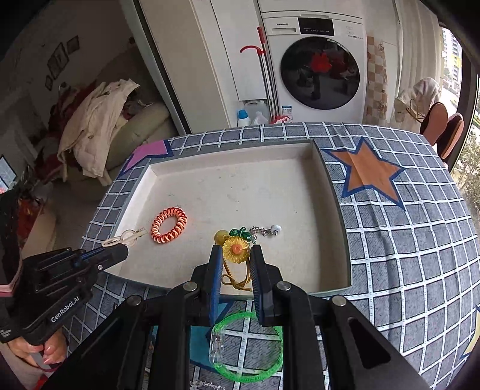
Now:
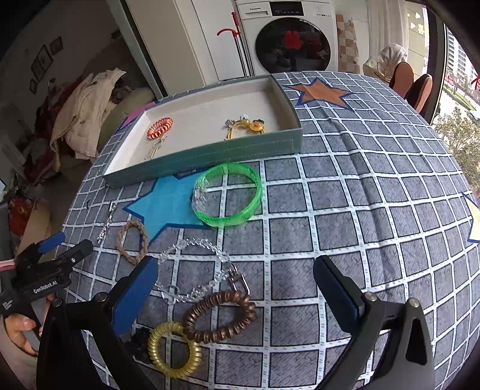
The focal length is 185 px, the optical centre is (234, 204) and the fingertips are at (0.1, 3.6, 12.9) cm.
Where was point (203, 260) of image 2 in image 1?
out of view
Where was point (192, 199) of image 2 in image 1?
[209, 347]
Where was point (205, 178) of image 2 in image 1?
[224, 326]
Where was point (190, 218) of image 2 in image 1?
[205, 360]
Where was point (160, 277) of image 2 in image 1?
out of view
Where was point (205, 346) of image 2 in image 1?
out of view
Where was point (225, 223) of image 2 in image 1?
[243, 380]
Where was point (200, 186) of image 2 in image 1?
[218, 336]
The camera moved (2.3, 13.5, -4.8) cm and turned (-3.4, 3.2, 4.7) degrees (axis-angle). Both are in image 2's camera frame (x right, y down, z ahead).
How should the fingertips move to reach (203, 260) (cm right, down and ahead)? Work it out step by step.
Match in image 1: out of view, so can't triangulate
Estimated depth ≈ 16.2 cm
Right of the camera ≈ -2.9 cm
Down from the camera ≈ 5.1 cm
From the fingertips = (right, down, depth) − fingertips = (-2.9, 5.1, 16.2) − (0.1, 3.6, 12.9) = (-3.0, 1.5, 3.3) cm
If I closed now, would that point be between the fingertips? no
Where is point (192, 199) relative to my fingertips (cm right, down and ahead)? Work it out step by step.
Match in image 1: (209, 347)
Lens distortion: too large to triangulate
Estimated depth ≈ 18.6 cm
Right of the camera ≈ -4.4 cm
Down from the camera ≈ -0.5 cm
From the fingertips = (right, down, depth) − fingertips = (-4.4, -0.5, 18.6) − (0.1, 3.6, 12.9) = (-4.5, -4.1, 5.7) cm
If I closed now, would that point be between the fingertips? no
